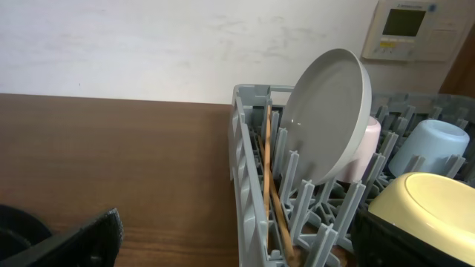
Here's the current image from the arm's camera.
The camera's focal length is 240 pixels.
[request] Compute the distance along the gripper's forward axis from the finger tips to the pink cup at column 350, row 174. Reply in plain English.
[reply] The along-axis distance from the fingertips to the pink cup at column 350, row 174 works out to 212mm.
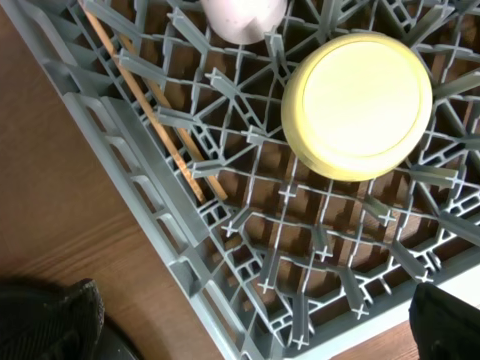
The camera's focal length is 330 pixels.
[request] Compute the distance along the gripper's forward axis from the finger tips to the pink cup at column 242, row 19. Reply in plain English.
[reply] The along-axis distance from the fingertips to the pink cup at column 242, row 19 works out to 222mm.
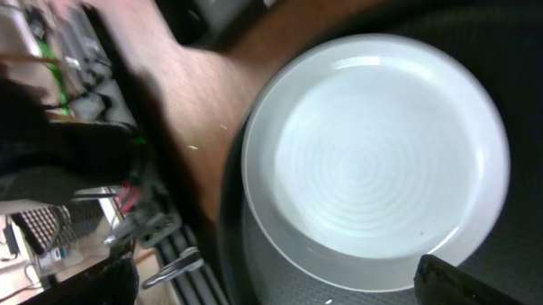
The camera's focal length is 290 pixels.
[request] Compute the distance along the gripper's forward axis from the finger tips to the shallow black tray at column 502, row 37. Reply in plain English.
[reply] The along-axis distance from the fingertips to the shallow black tray at column 502, row 37 works out to 138mm.
